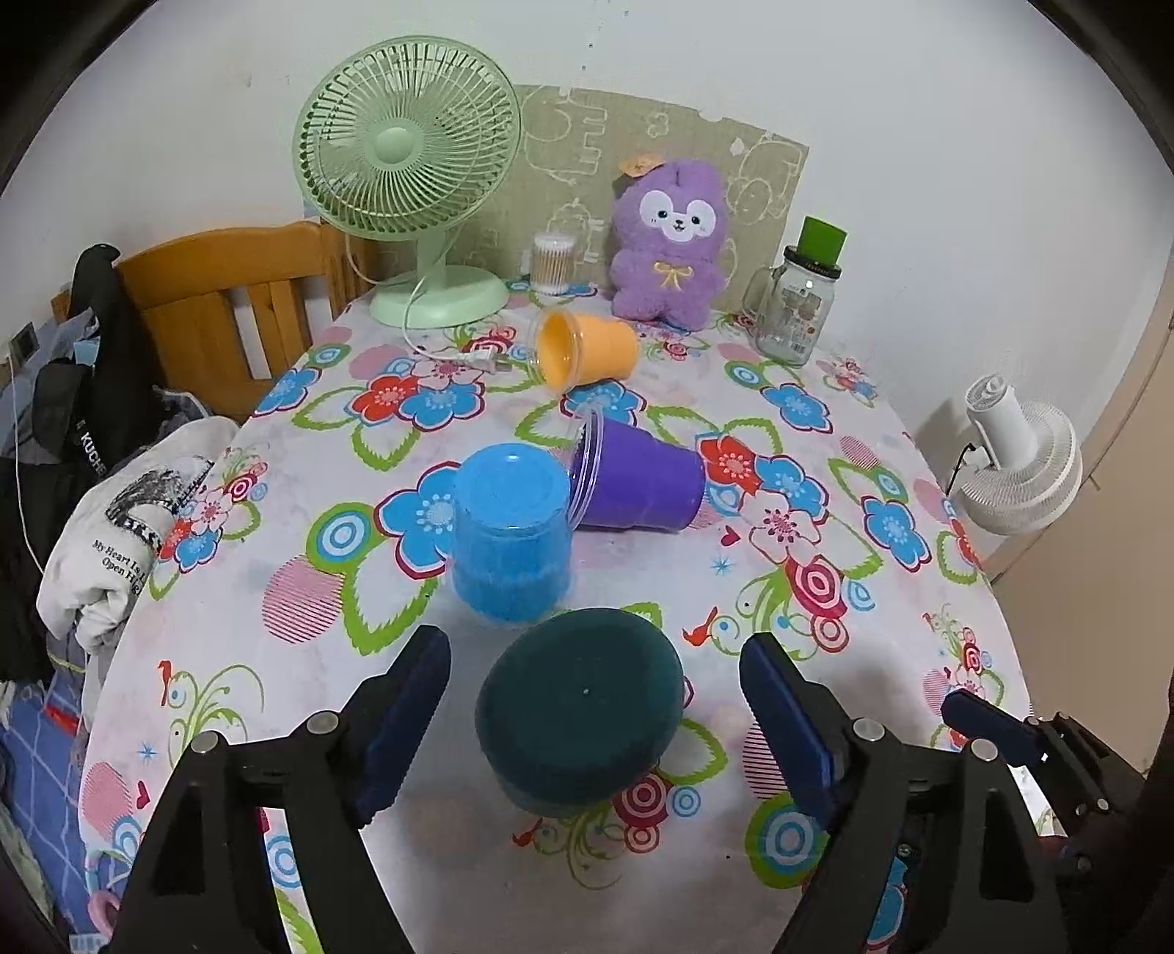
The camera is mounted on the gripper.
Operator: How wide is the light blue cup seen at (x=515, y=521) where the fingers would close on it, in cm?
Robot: 6 centimeters
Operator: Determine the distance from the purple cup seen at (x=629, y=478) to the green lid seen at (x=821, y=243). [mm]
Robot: 398 millimeters
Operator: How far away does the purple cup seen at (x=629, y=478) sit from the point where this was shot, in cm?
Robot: 25 centimeters
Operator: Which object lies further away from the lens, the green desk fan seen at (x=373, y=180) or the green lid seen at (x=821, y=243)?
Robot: the green lid
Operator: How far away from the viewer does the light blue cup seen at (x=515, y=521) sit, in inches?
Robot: 7 inches
